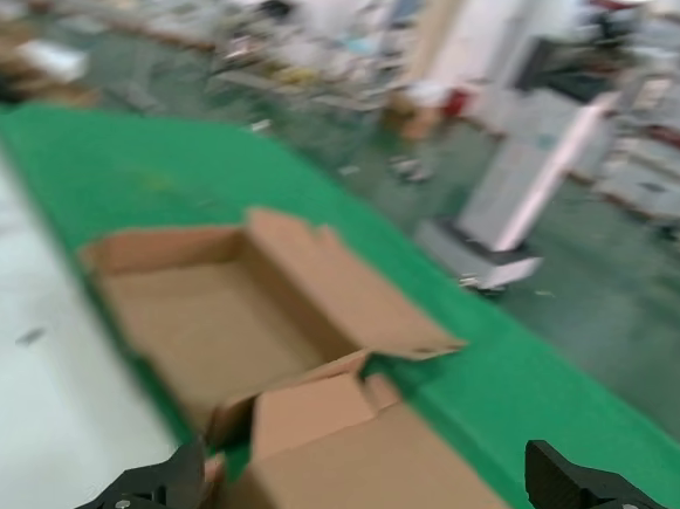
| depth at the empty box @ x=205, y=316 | 503 mm. |
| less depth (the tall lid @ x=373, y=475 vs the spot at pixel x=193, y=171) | The tall lid @ x=373, y=475. |
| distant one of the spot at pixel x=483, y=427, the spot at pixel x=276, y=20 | The spot at pixel x=276, y=20. |
